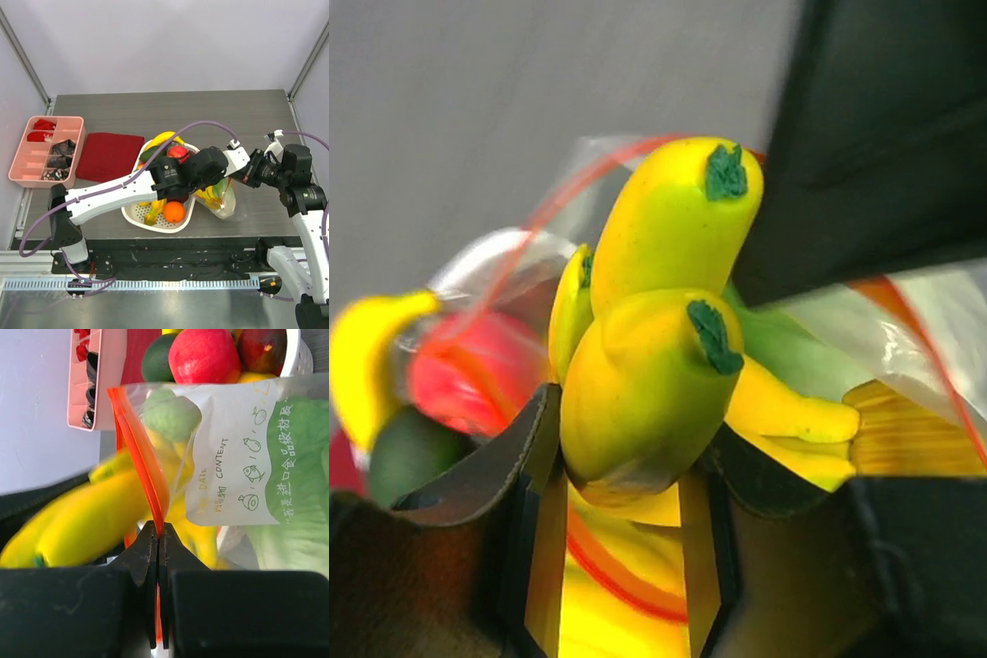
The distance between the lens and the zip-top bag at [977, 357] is 0.237 meters.
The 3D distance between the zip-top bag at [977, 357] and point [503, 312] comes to 0.248 meters.
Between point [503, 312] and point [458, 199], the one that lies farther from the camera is point [458, 199].
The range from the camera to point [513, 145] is 0.449 meters.
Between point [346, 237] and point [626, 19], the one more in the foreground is point [626, 19].
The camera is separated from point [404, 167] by 0.487 meters.
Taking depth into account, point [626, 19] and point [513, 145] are 0.134 meters apart.
